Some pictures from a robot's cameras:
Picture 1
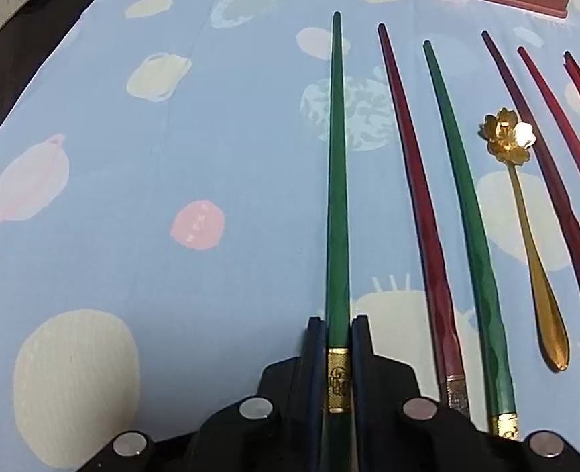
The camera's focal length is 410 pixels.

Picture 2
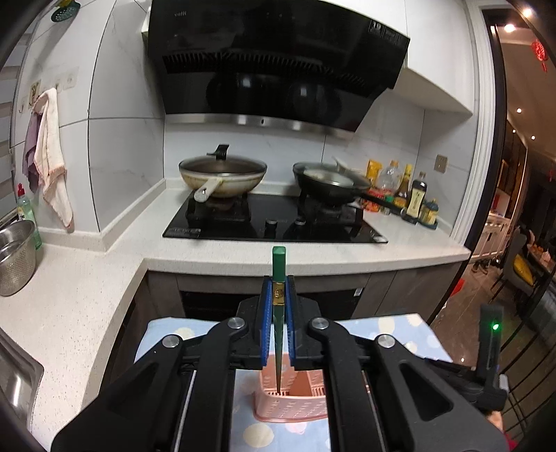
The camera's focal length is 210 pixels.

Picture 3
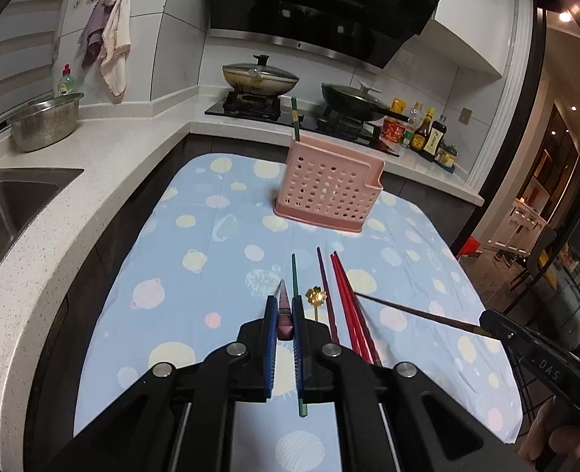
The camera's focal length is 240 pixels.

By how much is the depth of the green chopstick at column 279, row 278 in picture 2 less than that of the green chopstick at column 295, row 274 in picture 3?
219 mm.
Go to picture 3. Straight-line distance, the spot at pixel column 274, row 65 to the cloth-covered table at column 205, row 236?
1084 mm.
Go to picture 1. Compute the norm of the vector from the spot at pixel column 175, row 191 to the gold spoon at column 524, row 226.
138 mm.
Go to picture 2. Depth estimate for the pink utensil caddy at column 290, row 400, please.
175 mm.
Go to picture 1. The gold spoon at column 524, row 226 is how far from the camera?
146 mm.
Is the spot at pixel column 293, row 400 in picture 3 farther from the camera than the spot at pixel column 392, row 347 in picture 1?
Yes.
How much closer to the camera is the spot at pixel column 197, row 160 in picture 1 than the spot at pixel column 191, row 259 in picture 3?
151 mm.
